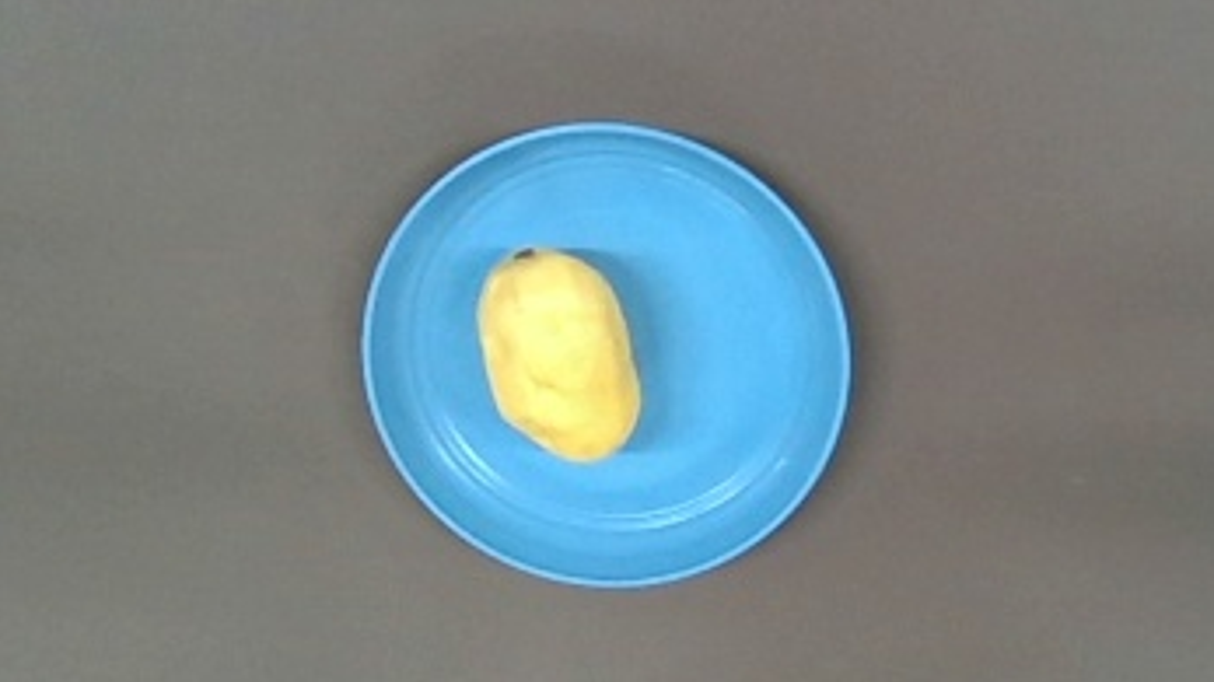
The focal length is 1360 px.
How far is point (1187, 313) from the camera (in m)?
0.558
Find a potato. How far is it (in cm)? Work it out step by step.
Position in the image: (558, 354)
Endpoints: (537, 248), (579, 461)
Size in the image = √((579 - 537)² + (461 - 248)²) = 217 px
True size ≈ 8.7 cm
Distance from the camera = focal length × true size / size in the image = 1360 × 8.7 / 217 = 54.5 cm
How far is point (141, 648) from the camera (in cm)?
62.0
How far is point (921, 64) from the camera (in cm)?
53.5
